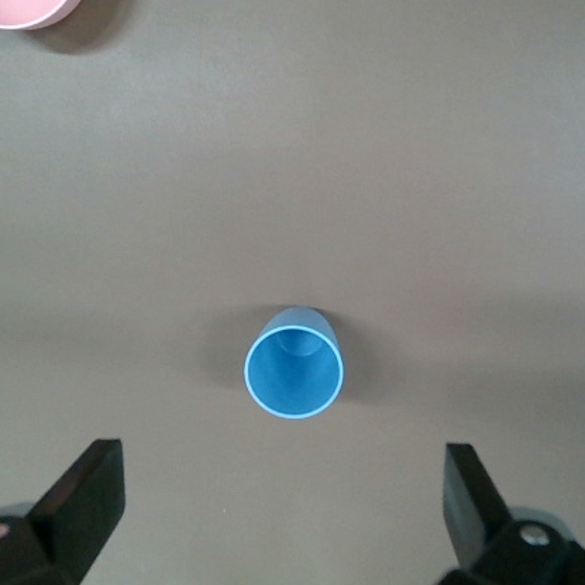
How deep is the blue cup located at (x=295, y=361) relative to the fingertips, in the gripper's pointing direction, in m?

0.35 meters forward.

